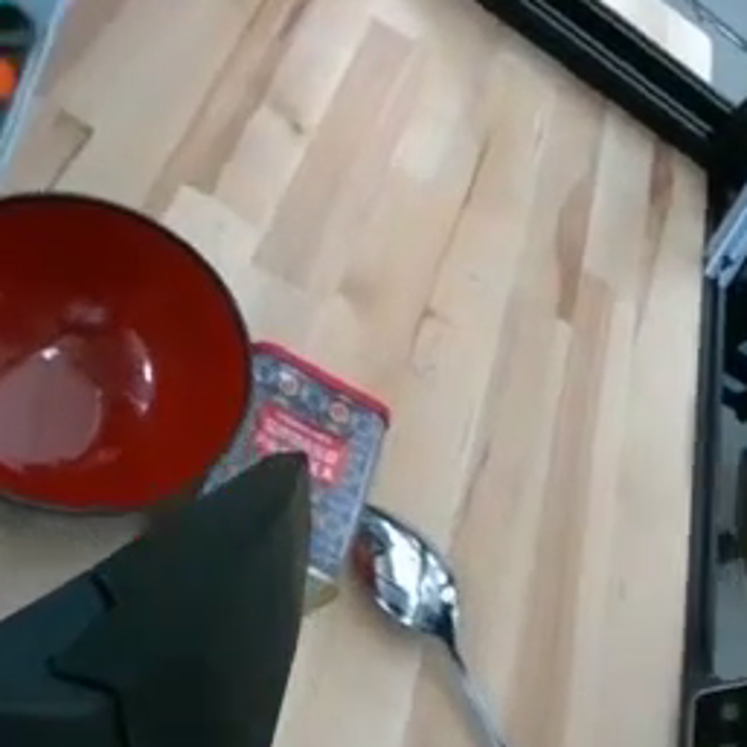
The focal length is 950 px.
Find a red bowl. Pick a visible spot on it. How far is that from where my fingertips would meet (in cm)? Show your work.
Where the fingertips would meet: at (531, 487), depth ~ 11.0 cm
Red bowl: at (68, 350), depth ~ 32.8 cm
Ahead = object depth - fingertip depth = 32.8 - 11.0 = 21.8 cm
Right of the fingertips ~ -14.1 cm
Down from the fingertips ~ -1.0 cm
Straight-line distance = sqrt(ahead**2 + right**2 + down**2) = sqrt(21.8**2 + (-14.1)**2 + (-1.0)**2) = 26.0 cm
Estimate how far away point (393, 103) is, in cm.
54.4
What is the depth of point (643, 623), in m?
0.459
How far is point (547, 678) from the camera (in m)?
0.413
